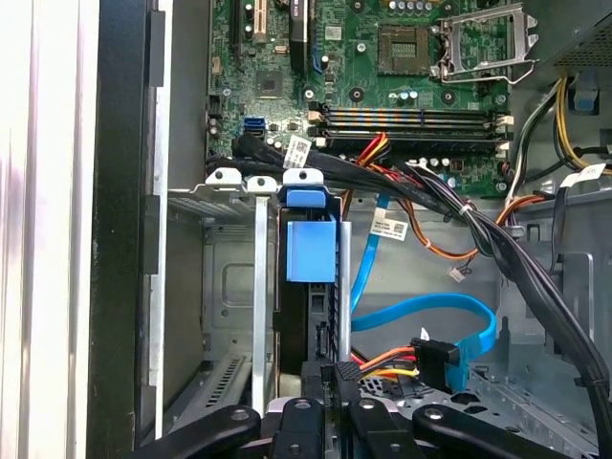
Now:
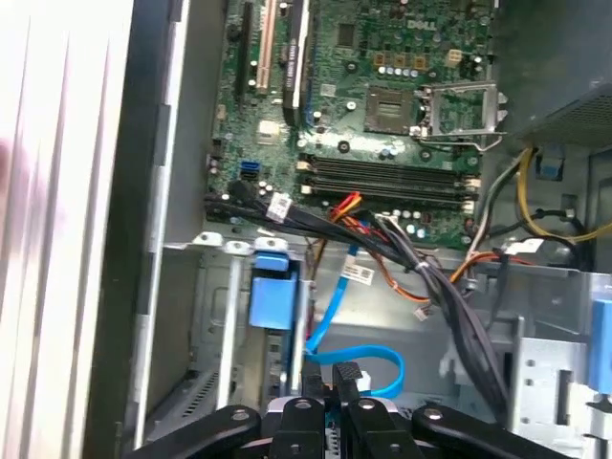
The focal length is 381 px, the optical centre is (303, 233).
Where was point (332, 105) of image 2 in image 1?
[339, 49]
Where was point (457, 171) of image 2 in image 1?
[486, 111]
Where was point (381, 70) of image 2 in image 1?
[391, 5]
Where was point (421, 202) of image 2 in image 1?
[450, 146]
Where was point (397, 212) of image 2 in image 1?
[424, 161]
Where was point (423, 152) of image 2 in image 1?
[445, 94]
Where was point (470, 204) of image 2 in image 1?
[506, 143]
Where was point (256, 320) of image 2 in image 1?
[295, 274]
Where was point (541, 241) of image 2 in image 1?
[603, 167]
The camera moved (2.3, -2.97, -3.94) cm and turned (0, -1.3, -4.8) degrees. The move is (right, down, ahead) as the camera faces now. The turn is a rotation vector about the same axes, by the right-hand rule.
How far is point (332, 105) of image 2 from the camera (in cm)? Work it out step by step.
Match in image 1: (339, 49)
Lens distortion: small
Corrected for the turn = (339, 49) rotated by (0, 1.3, 4.8) degrees = (363, 53)
Shift in y = 53 - 105 = -52 px
Pixels from centre = 53 - 233 = -180 px
Depth = (focal length · move down - pixels from centre · move ahead) / shift = (381 · (-2.97) - (-180) · (-3.94)) / (-52) = (-1131.57 - 709.2) / (-52) = -1840.77 / (-52) = 35.4 cm
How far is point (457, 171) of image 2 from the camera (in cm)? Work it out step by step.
Match in image 1: (486, 111)
Lens distortion: small
Corrected for the turn = (486, 111) rotated by (0, 1.3, 4.8) degrees = (506, 126)
Shift in x = 506 - 457 = 49 px
Pixels from centre = 506 - 303 = 203 px
Depth = (focal length · move right - pixels from centre · move ahead) / shift = (381 · 2.3 - 203 · (-3.94)) / 49 = (876.3 - (-799.82)) / 49 = 1676.12 / 49 = 34.2 cm
